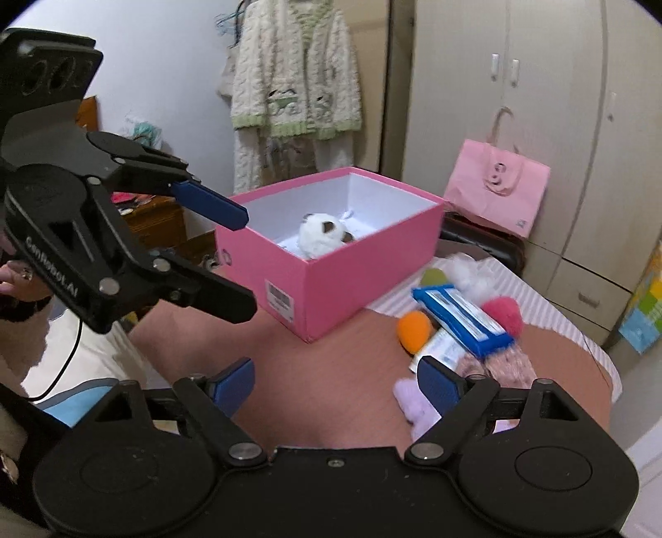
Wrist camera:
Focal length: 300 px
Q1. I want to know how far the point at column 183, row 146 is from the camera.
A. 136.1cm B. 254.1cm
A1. A. 136.1cm

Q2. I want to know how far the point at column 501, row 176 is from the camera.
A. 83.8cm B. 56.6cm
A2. A. 83.8cm

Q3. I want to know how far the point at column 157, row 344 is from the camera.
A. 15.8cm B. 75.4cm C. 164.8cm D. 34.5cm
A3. D. 34.5cm

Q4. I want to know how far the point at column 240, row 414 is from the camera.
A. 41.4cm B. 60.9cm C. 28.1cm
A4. C. 28.1cm

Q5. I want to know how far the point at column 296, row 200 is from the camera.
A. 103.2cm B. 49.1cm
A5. B. 49.1cm

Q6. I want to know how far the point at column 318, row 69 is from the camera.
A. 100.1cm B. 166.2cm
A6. A. 100.1cm

